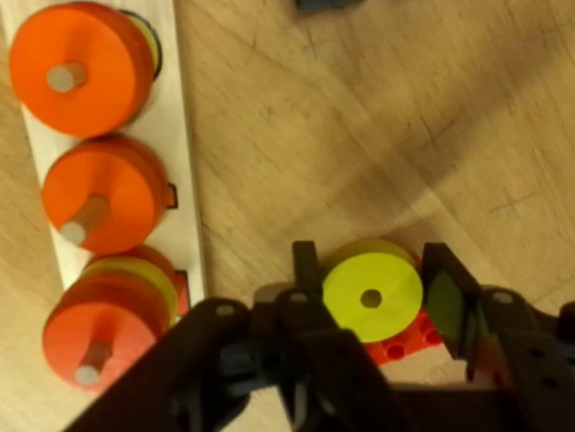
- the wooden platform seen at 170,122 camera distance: 0.167 m
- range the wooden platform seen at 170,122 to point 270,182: 0.044 m
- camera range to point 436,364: 0.226 m
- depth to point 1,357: 0.217 m
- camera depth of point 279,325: 0.119 m
